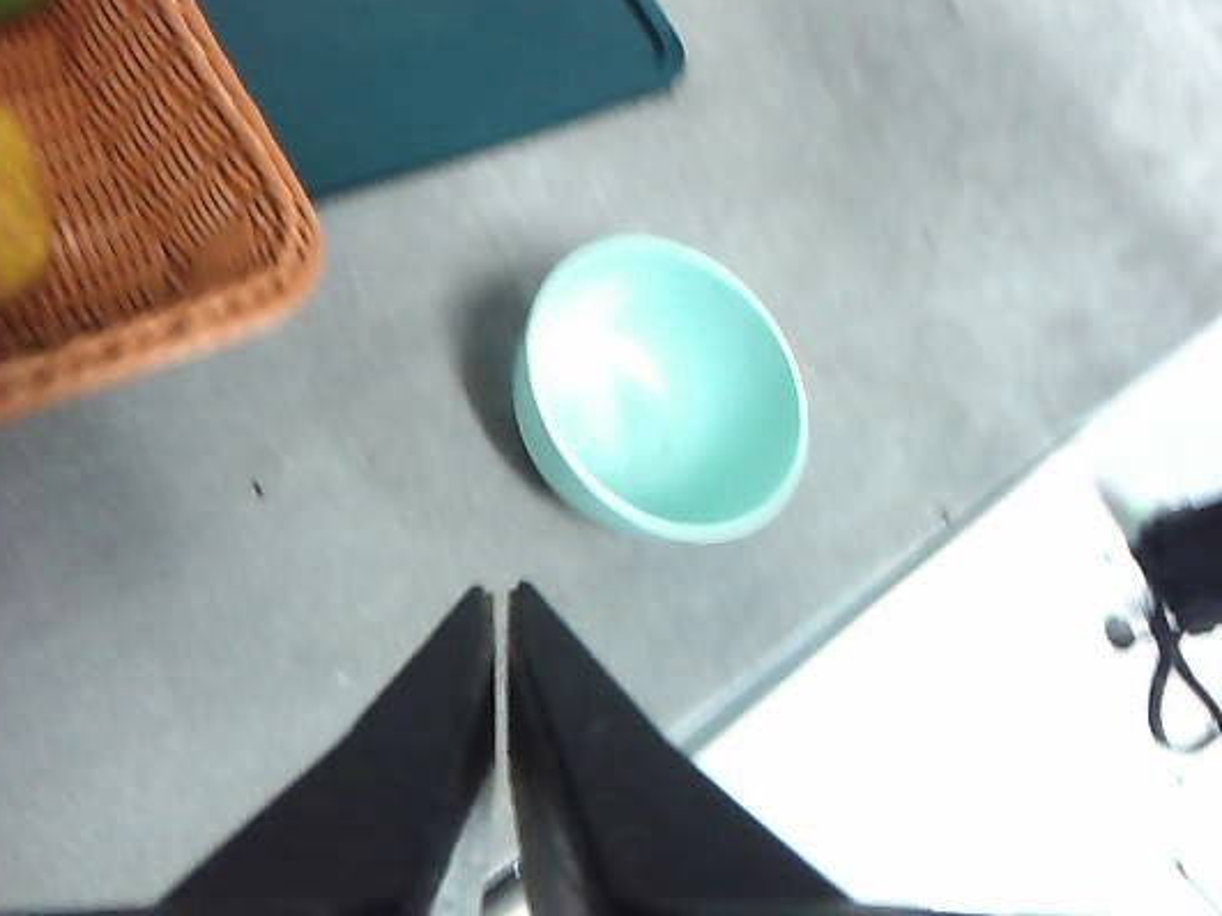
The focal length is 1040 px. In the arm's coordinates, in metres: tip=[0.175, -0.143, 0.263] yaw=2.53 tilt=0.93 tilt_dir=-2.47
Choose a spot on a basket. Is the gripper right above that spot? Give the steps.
Basket: at (28, 252)
Where the gripper would land: (226, 828)
Gap right in the picture ≈ -0.086 m
Gap up in the picture ≈ 0.151 m
Picture right, in the arm's axes = (cos(yaw), sin(yaw)) = (cos(2.53), sin(2.53)) = (-0.819, 0.574)
Picture up, in the arm's axes = (-sin(yaw), cos(yaw)) = (-0.574, -0.819)
Move = gap right × picture right + gap up × picture up = -0.086 × (-0.819, 0.574) + 0.151 × (-0.574, -0.819) = (-0.016, -0.173) m
Goal = tip + move = (0.175, -0.143) + (-0.016, -0.173) = (0.159, -0.316) m
Length of the move = √((-0.016)² + (-0.173)²) = 0.174 m
Lined up (within 0.02 m)? 0.174 ≥ 0.02, so no
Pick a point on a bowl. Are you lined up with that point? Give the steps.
Bowl: at (663, 390)
Where the gripper would land: (226, 828)
Gap right in the picture ≈ 0.165 m
Gap up in the picture ≈ 0.181 m
Picture right, in the arm's axes = (cos(yaw), sin(yaw)) = (cos(2.53), sin(2.53)) = (-0.819, 0.574)
Picture up, in the arm's axes = (-sin(yaw), cos(yaw)) = (-0.574, -0.819)
Move = gap right × picture right + gap up × picture up = 0.165 × (-0.819, 0.574) + 0.181 × (-0.574, -0.819) = (-0.239, -0.054) m
Goal = tip + move = (0.175, -0.143) + (-0.239, -0.054) = (-0.064, -0.197) m
Length of the move = √((-0.239)² + (-0.054)²) = 0.245 m
Lined up (within 0.02 m)? 0.245 ≥ 0.02, so no
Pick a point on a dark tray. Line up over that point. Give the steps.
Dark tray: at (406, 5)
Where the gripper would land: (226, 828)
Gap right in the picture ≈ 0.033 m
Gap up in the picture ≈ 0.345 m
Picture right, in the arm's axes = (cos(yaw), sin(yaw)) = (cos(2.53), sin(2.53)) = (-0.819, 0.574)
Picture up, in the arm's axes = (-sin(yaw), cos(yaw)) = (-0.574, -0.819)
Move = gap right × picture right + gap up × picture up = 0.033 × (-0.819, 0.574) + 0.345 × (-0.574, -0.819) = (-0.225, -0.264) m
Goal = tip + move = (0.175, -0.143) + (-0.225, -0.264) = (-0.050, -0.407) m
Length of the move = √((-0.225)² + (-0.264)²) = 0.347 m
Already lined up (within 0.02 m)? 0.347 ≥ 0.02, so no
